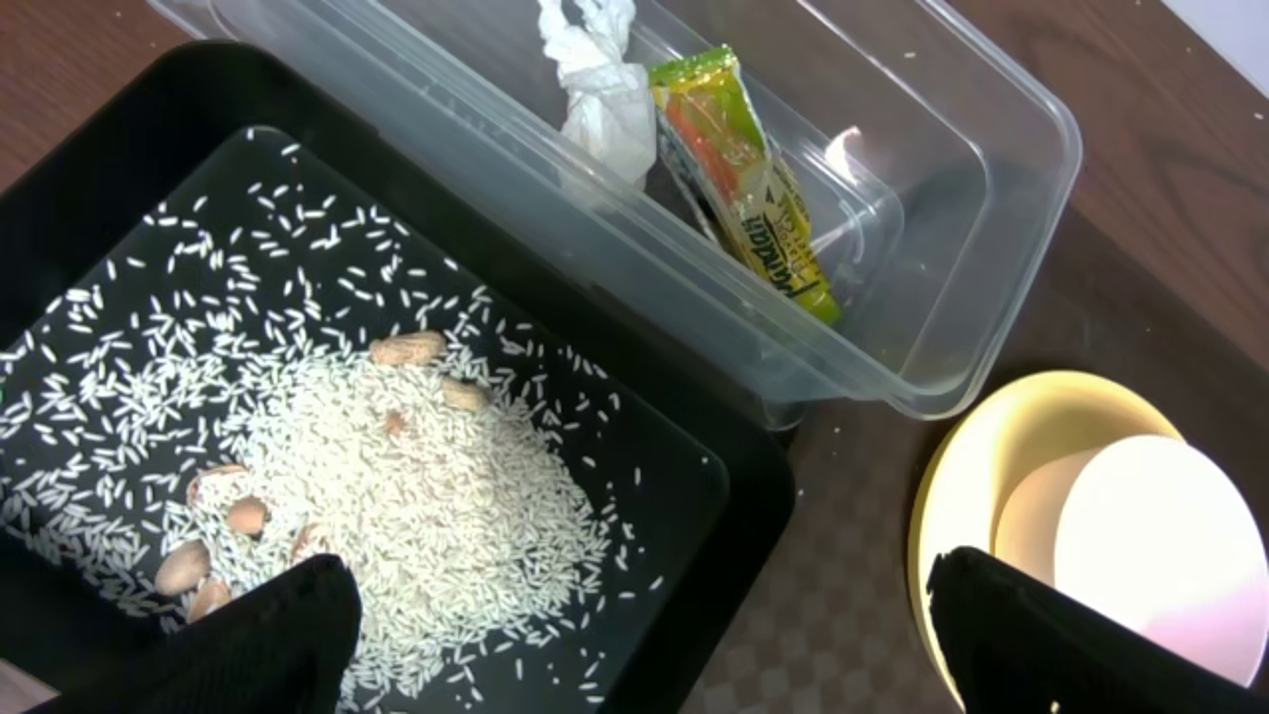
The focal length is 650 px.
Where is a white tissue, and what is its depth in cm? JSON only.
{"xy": [609, 125], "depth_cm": 25.1}
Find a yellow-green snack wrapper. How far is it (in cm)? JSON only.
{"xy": [724, 161], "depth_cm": 27.6}
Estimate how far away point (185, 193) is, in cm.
23.8
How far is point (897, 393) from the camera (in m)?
0.196
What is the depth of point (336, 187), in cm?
25.4
